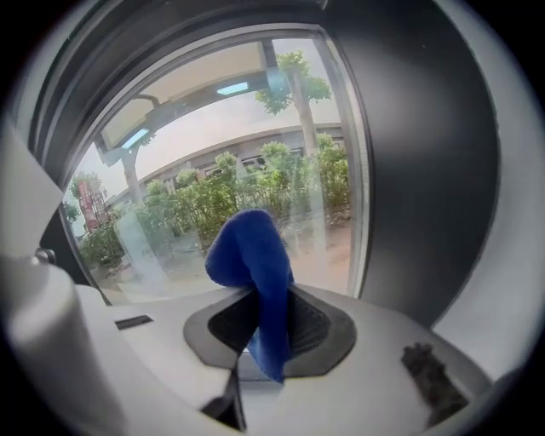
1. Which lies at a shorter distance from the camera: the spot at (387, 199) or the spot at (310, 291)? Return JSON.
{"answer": "spot at (310, 291)"}
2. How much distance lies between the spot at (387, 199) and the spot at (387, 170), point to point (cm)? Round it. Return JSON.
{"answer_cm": 3}
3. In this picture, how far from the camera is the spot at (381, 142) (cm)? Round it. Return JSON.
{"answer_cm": 9}
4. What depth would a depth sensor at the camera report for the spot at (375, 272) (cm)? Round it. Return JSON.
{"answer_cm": 14}
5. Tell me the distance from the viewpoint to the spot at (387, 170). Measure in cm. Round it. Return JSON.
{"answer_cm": 10}
